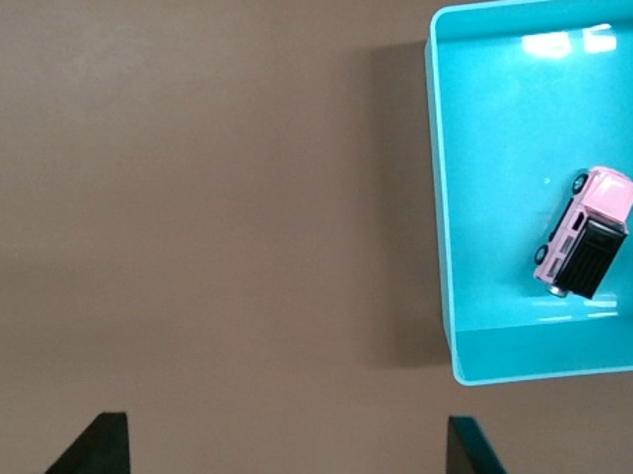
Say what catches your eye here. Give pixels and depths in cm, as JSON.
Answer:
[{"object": "pink jeep toy", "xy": [588, 234], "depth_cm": 49.6}, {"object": "turquoise bin", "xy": [441, 213], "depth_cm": 45.3}]

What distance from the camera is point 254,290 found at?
574 millimetres

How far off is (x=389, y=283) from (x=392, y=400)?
0.432ft

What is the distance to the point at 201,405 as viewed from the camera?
60.3cm

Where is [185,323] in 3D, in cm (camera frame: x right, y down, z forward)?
(-13.9, 9.2, 58.5)

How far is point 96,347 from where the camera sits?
23.45 inches

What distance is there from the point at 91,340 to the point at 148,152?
0.216 m

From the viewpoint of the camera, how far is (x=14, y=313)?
0.593 meters

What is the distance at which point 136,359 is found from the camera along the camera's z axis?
0.596 m

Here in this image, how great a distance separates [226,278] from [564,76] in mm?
393

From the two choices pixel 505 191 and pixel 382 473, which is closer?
pixel 505 191

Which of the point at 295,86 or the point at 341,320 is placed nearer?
the point at 295,86

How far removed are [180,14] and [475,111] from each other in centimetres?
30.1

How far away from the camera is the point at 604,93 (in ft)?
1.691

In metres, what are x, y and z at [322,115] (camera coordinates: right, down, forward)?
(0.006, -0.120, 0.536)

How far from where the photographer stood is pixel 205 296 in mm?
578

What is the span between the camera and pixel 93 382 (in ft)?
1.982

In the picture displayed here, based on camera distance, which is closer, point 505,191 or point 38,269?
point 505,191
